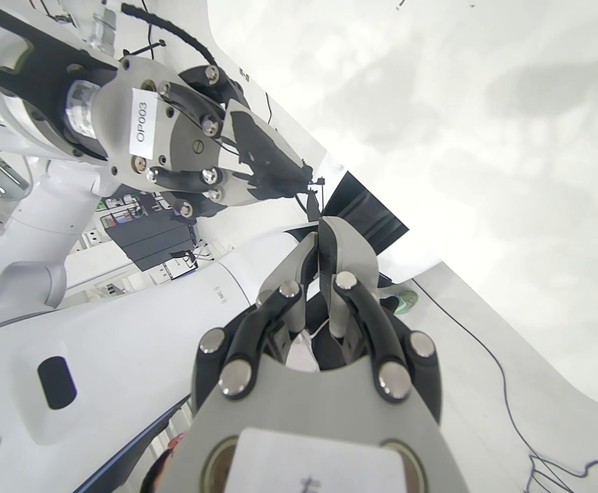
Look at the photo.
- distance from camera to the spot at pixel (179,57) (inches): 85.9
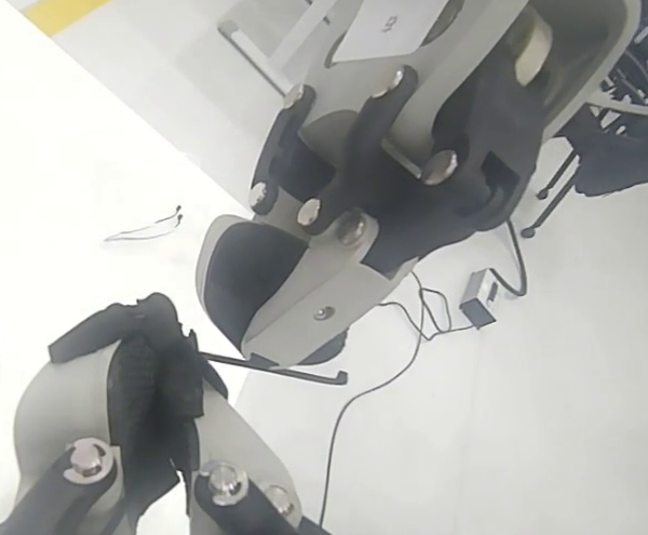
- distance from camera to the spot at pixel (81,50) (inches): 56.5
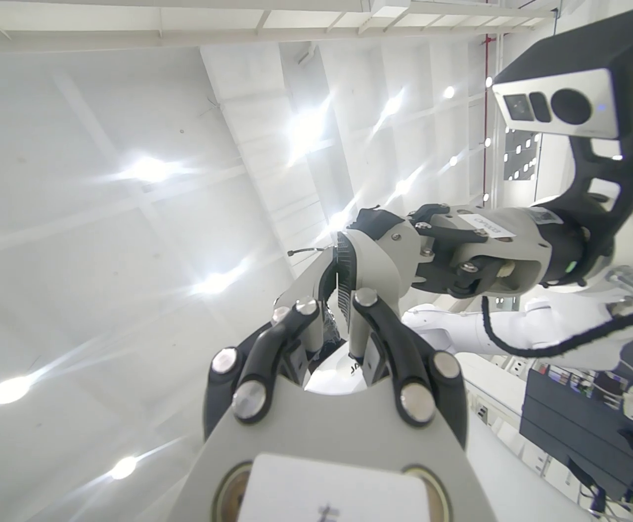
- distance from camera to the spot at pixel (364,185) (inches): 211.6
